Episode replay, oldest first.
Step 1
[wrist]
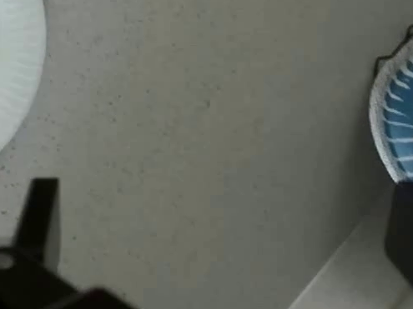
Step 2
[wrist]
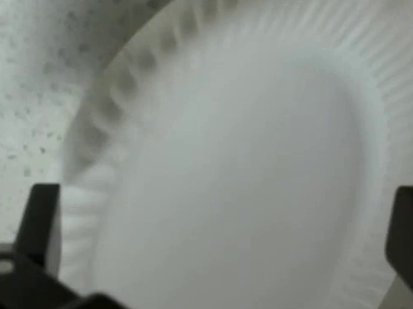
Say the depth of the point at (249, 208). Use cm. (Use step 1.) 72
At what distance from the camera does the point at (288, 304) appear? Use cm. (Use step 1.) 82
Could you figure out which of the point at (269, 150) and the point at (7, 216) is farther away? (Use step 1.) point at (269, 150)
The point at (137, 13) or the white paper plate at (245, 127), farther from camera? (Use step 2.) white paper plate at (245, 127)
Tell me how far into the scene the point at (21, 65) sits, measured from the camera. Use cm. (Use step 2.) 16
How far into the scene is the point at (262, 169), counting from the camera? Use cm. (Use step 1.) 72
